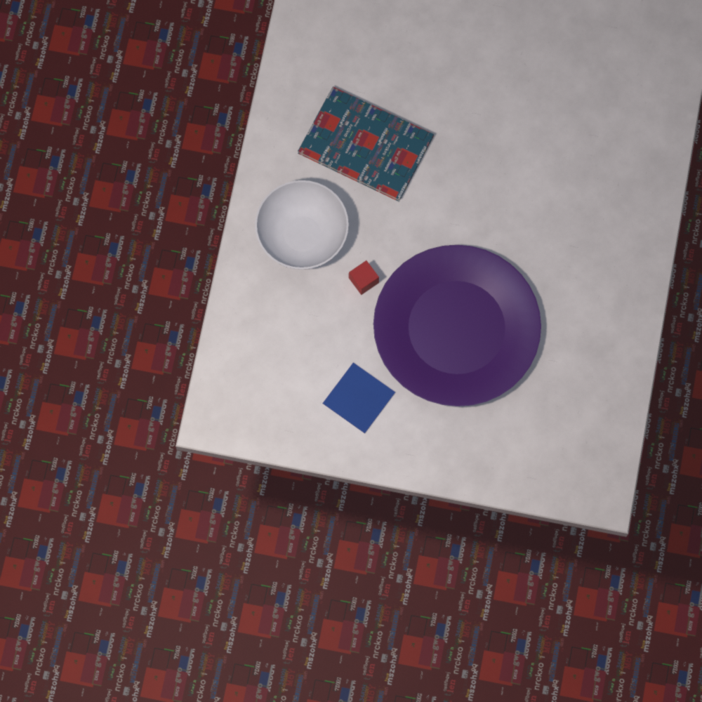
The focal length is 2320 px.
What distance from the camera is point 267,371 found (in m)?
3.727

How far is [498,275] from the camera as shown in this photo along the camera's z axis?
3.757 m

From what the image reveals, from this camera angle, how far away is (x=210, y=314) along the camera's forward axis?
375.1cm

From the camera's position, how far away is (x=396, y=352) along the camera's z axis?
3.723 meters

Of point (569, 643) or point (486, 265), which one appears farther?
point (569, 643)

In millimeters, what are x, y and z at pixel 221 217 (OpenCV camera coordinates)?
(-259, -267, 4645)

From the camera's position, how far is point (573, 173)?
381.6cm

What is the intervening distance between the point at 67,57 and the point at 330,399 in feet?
4.396

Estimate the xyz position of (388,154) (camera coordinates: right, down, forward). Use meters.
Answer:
(0.062, -0.323, 3.811)

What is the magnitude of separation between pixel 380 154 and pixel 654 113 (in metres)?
0.460

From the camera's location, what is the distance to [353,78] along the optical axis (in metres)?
3.858

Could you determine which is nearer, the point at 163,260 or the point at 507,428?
the point at 507,428

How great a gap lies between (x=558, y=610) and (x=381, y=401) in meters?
0.909

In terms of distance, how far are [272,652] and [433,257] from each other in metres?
1.019

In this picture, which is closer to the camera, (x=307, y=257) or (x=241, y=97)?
(x=307, y=257)

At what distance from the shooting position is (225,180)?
15.308 ft

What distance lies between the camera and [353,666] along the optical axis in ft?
14.476

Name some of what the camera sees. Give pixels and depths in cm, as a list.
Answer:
- tile (359, 397): 371.3 cm
- plate (457, 325): 374.4 cm
